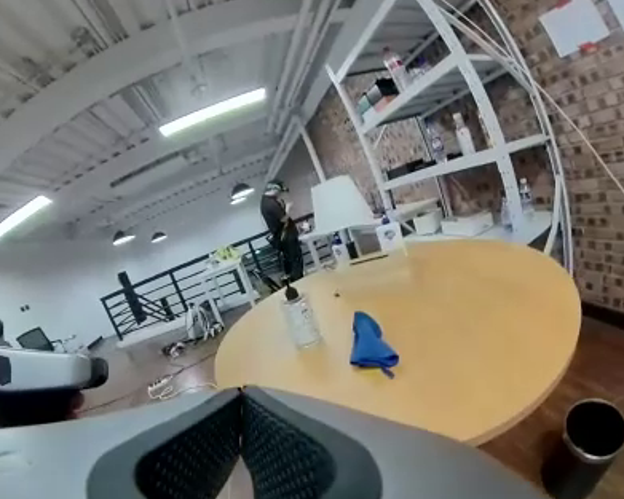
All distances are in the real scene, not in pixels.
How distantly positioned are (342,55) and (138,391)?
3864mm

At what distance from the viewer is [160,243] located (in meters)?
4.131

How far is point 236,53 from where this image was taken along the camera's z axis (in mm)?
2075

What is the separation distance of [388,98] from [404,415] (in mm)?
1552

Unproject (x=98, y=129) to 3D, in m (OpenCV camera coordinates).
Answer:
(-2.270, -1.433, 1.873)

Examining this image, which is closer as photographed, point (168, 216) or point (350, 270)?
point (350, 270)

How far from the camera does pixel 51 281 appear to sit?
103.05 inches

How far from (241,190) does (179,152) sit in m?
1.398

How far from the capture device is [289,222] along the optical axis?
2.911 meters

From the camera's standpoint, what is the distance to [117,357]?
8.177 feet

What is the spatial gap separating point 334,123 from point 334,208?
101.63 inches

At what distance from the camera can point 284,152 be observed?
456.9 centimetres

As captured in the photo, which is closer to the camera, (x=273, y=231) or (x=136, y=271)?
(x=273, y=231)

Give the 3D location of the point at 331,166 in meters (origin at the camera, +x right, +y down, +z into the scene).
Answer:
(0.299, -1.189, 3.489)

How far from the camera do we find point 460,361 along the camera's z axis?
1.166 ft

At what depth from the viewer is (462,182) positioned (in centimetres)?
173.5

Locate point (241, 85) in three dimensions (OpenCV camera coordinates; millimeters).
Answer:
(-782, -2125, 2699)

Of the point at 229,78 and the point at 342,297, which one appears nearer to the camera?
the point at 342,297

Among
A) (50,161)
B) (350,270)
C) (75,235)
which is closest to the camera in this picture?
(350,270)

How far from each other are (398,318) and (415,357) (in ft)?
0.497

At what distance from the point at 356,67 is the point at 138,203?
14.574 feet

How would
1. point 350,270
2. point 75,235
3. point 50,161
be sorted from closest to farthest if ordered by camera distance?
point 350,270, point 50,161, point 75,235

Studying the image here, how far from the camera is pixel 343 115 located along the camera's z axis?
2687 millimetres
